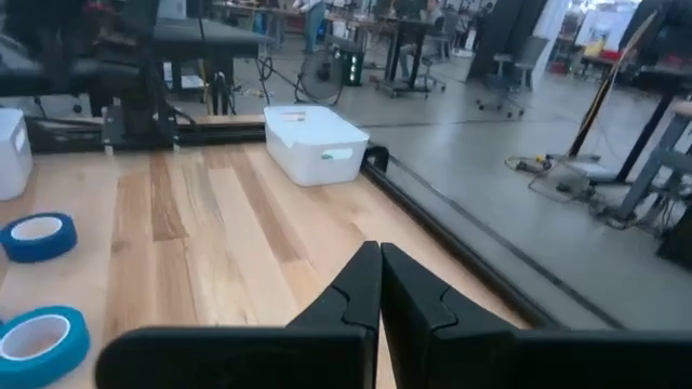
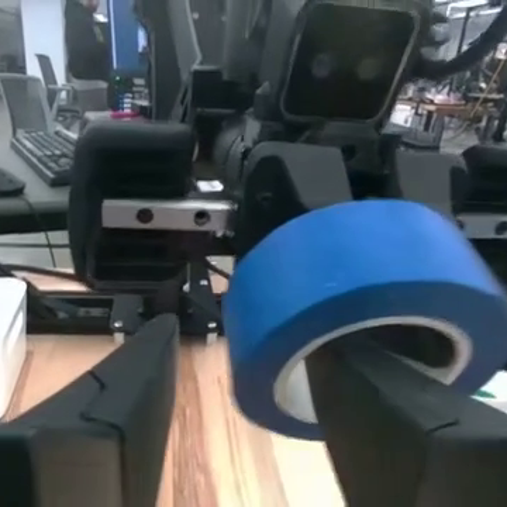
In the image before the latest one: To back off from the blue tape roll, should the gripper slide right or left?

right

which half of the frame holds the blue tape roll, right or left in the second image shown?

right

